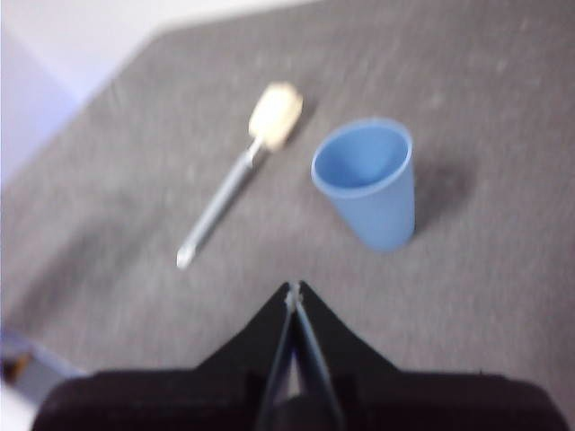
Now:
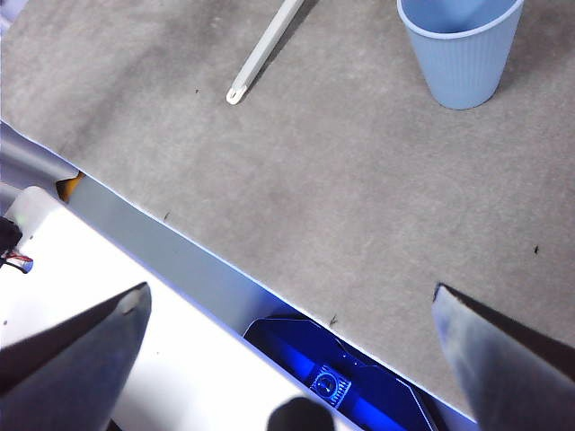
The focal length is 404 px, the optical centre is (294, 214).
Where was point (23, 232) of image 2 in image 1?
out of view
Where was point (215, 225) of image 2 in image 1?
hidden
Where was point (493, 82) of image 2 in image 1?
[407, 224]
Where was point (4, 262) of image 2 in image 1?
out of view
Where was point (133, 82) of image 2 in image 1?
[86, 254]
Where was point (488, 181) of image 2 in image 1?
[424, 313]
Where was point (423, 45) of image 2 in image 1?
[339, 198]
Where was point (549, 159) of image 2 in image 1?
[472, 286]
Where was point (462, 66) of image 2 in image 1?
[375, 213]
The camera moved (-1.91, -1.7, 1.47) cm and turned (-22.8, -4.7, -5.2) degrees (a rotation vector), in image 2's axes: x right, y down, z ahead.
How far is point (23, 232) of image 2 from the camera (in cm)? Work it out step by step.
Match in image 1: out of view, so can't triangulate
Depth by eye: about 51.6 cm
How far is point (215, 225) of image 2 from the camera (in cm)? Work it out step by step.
Match in image 1: hidden, so can't triangulate
Depth by eye: about 41.2 cm
